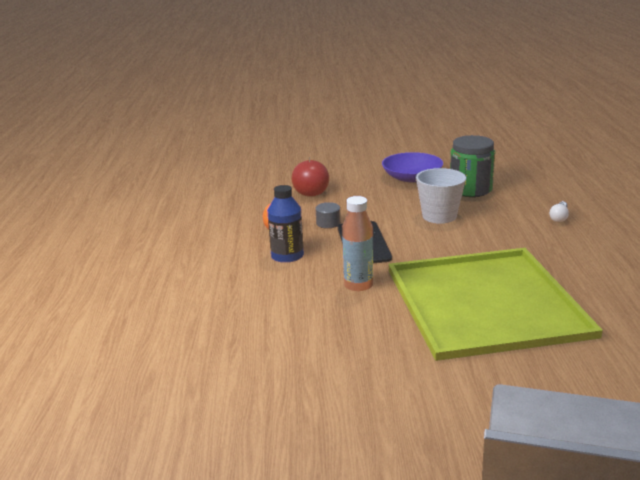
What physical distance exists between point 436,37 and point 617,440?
233.0cm

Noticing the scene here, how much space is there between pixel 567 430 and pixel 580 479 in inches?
10.12

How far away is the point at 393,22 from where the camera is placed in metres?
3.215

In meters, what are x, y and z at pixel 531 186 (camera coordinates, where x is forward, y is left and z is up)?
(1.467, -0.432, 0.109)

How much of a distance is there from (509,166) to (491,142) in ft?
0.612

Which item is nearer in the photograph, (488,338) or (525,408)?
(525,408)

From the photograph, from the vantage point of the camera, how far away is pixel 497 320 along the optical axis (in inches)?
40.40

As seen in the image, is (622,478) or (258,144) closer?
(622,478)

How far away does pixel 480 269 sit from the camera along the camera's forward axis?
3.809ft

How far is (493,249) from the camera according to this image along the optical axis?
1228 millimetres

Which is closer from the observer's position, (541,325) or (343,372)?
(343,372)

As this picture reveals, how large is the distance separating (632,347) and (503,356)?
174 mm

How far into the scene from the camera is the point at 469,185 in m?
1.414

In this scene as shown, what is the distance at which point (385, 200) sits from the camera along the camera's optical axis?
143.5 cm

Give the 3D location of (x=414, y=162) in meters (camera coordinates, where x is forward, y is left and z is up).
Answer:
(1.577, -0.208, 0.170)

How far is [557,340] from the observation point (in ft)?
3.183

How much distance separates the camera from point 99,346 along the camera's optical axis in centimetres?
101.5
